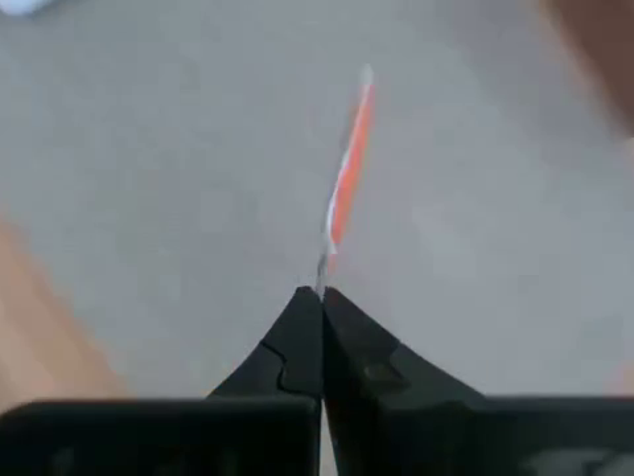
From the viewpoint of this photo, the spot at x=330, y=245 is 249 mm away.
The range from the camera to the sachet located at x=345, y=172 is 257 mm.
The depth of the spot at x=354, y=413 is 76 mm.
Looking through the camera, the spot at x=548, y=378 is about 268 mm away.
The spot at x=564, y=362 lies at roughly 272 mm from the camera.
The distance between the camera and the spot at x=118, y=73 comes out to 236 mm.
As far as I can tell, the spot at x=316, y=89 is 261 mm from the camera.
